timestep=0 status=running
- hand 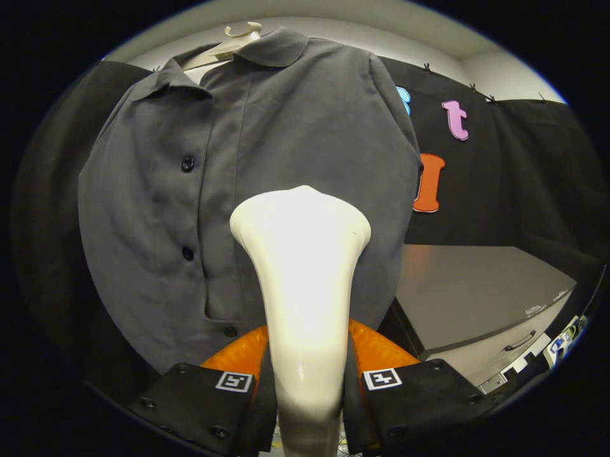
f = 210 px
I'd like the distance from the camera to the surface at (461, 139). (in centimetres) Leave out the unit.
75.9
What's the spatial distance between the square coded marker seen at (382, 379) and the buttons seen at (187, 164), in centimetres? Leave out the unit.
23.4
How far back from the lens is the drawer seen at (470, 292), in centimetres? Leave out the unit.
23.1
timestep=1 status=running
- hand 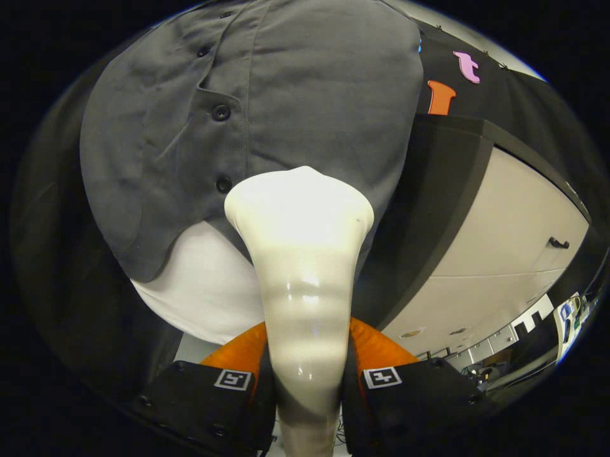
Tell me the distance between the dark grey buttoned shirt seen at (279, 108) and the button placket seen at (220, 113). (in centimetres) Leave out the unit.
5.3
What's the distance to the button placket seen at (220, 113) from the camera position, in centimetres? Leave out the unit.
14.7
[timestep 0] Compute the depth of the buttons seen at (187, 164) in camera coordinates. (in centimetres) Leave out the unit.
17.3
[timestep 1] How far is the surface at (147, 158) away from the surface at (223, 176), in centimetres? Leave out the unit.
9.5
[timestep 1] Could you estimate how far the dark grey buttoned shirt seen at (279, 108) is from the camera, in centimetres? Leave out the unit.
15.2
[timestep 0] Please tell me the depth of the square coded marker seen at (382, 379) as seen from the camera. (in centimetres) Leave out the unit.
5.6
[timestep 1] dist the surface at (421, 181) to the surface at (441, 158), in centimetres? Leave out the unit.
3.5
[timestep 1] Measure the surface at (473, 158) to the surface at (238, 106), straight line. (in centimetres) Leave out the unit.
20.0
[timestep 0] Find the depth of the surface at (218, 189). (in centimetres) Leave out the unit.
17.8
